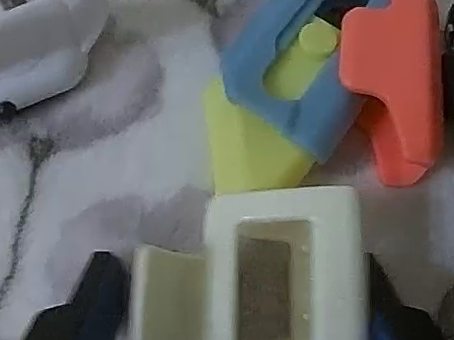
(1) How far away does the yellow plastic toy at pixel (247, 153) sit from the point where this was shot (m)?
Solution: 0.125 metres
